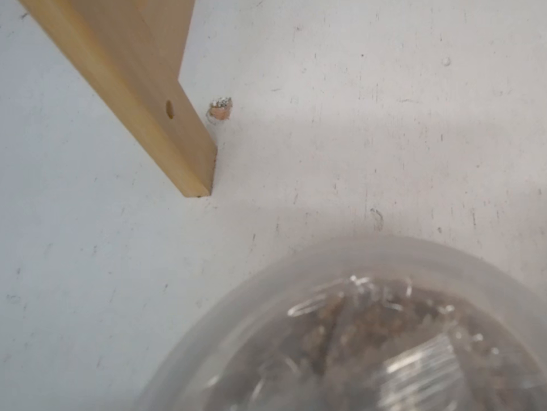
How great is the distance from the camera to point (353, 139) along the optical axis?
0.144 m

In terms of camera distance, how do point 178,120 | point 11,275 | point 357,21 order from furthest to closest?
point 357,21 > point 11,275 > point 178,120

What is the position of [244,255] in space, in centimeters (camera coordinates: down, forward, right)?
(1.6, 13.3, -0.8)

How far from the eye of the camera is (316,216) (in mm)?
134

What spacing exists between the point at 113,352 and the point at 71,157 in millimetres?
72

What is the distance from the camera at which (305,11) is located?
0.585 feet

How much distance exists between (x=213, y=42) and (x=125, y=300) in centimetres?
10.5

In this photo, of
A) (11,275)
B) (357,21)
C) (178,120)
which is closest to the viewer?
(178,120)

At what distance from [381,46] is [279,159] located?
69mm

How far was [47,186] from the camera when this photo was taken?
16.1 cm

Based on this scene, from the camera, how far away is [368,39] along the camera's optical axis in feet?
0.542

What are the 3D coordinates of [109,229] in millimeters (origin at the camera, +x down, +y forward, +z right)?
(8, 148, -52)

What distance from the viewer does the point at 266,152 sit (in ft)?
0.488

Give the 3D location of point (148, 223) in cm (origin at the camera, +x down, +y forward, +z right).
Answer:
(0.6, 14.6, -4.0)

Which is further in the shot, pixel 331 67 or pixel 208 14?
pixel 208 14

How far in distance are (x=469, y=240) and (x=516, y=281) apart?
0.019m

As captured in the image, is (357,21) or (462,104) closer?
(462,104)

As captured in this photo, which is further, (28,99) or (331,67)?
(28,99)

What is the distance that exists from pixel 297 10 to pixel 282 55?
27 millimetres

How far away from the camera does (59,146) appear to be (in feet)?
0.551

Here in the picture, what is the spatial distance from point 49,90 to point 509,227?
0.607ft

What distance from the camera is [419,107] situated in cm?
14.5

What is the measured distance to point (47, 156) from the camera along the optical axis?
167 millimetres
